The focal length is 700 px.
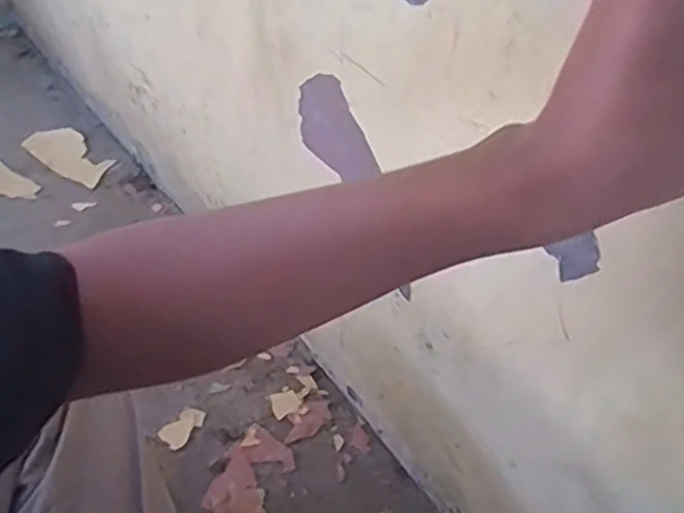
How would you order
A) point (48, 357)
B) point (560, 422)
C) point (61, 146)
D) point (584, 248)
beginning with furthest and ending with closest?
point (61, 146), point (560, 422), point (584, 248), point (48, 357)

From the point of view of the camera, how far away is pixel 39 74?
51.36 inches

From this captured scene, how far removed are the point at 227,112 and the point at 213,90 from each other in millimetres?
30

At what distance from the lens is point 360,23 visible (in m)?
0.469

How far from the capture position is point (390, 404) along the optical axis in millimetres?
739

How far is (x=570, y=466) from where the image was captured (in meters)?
0.499

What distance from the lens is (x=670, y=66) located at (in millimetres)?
218

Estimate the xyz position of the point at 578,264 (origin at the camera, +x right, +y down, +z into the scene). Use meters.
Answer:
(0.136, 0.005, 0.401)

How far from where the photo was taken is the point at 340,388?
80.4 cm

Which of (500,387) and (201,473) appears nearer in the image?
(500,387)

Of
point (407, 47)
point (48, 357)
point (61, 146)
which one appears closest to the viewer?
point (48, 357)

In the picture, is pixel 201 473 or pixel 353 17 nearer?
pixel 353 17

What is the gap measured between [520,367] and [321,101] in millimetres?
259

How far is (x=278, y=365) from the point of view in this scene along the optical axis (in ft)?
2.749

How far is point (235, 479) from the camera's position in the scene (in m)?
0.744

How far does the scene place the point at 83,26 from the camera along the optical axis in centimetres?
103.1

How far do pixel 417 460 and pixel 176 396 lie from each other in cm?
28.9

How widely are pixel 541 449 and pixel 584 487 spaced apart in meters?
0.041

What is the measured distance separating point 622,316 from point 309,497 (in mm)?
451

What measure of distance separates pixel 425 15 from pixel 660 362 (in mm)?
237

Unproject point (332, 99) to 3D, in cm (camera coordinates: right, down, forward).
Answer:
(-0.7, -12.3, 54.9)

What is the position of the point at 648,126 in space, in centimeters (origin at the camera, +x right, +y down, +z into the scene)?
(10.1, -4.3, 23.0)
